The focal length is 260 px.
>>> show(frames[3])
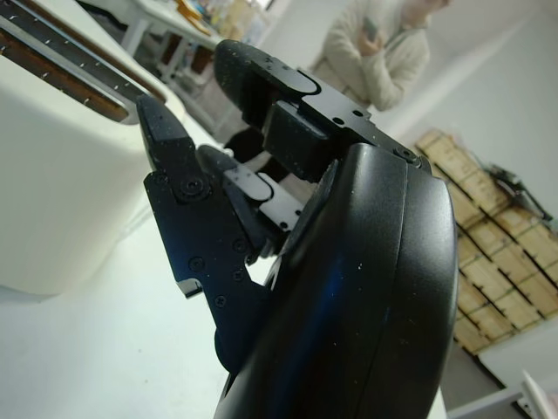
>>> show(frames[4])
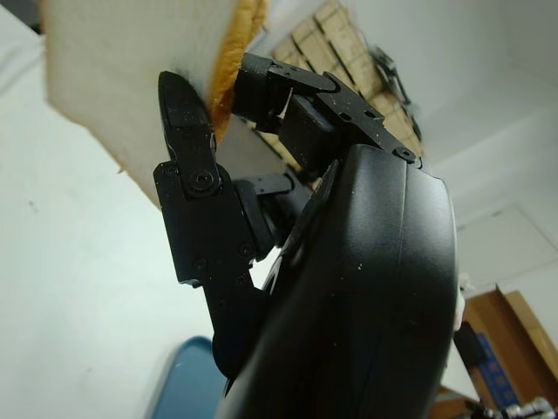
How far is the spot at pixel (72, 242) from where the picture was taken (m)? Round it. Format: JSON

{"estimate_m": 0.3}

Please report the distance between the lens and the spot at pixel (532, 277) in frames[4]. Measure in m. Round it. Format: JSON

{"estimate_m": 2.7}

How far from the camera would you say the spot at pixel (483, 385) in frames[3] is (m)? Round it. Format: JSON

{"estimate_m": 2.5}

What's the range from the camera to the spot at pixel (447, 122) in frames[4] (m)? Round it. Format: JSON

{"estimate_m": 3.0}

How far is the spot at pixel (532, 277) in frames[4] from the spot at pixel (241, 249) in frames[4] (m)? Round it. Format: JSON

{"estimate_m": 3.9}

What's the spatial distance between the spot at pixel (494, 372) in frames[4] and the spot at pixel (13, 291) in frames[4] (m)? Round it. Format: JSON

{"estimate_m": 3.8}

